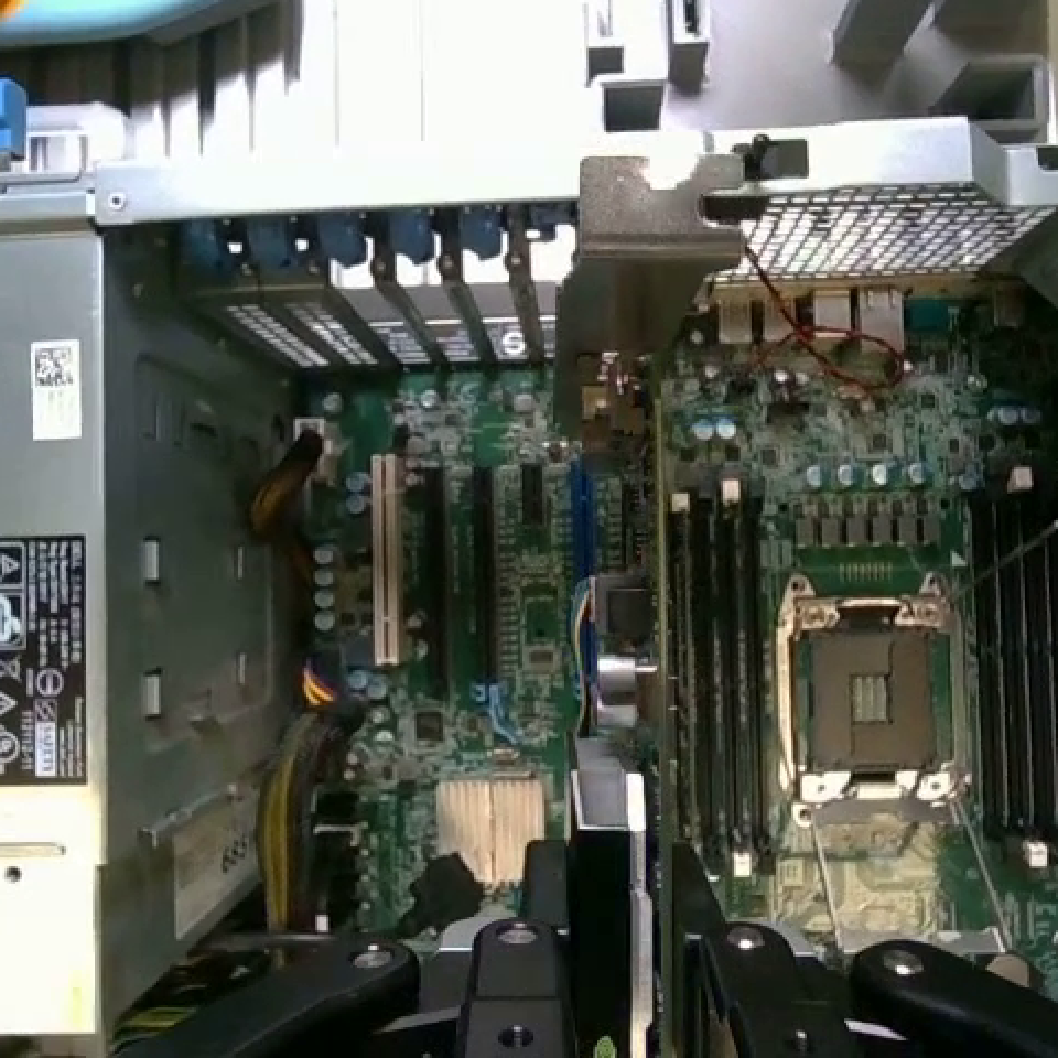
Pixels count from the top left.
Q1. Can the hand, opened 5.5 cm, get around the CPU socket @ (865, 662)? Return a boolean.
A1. false

